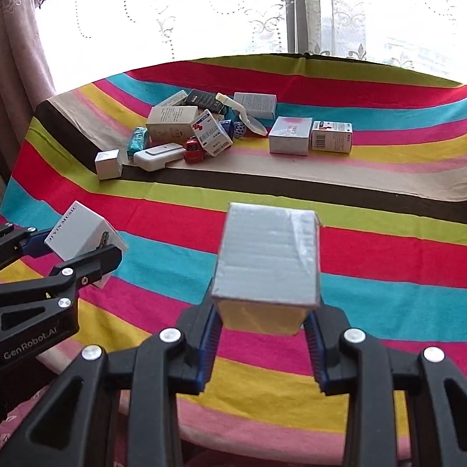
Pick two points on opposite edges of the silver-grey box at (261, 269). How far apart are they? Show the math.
Actual size ≈ 3.2 cm
Opposite edges: (216, 265), (320, 276)
Apparent size = sqrt((320 - 216)^2 + (276 - 265)^2) = 105 px
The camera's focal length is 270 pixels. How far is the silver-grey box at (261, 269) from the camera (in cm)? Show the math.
Depth = focal length * actual size / apparent size = 270 * 3.2 / 105 = 8.2 cm
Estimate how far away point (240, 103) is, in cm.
51.1
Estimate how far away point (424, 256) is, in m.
0.261
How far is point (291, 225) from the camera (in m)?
0.089
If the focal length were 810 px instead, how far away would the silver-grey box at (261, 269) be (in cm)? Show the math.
Depth = focal length * actual size / apparent size = 810 * 3.2 / 105 = 24.7 cm
